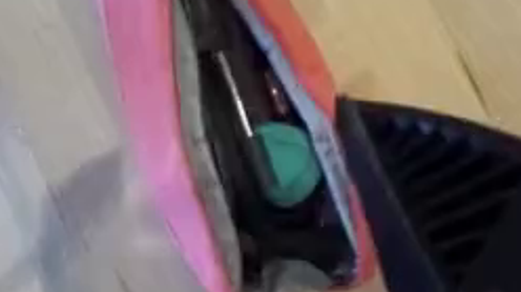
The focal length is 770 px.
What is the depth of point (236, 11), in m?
0.37
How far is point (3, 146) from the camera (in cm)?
41.3
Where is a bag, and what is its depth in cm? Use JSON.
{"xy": [223, 78], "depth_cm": 37.4}
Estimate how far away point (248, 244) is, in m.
0.36
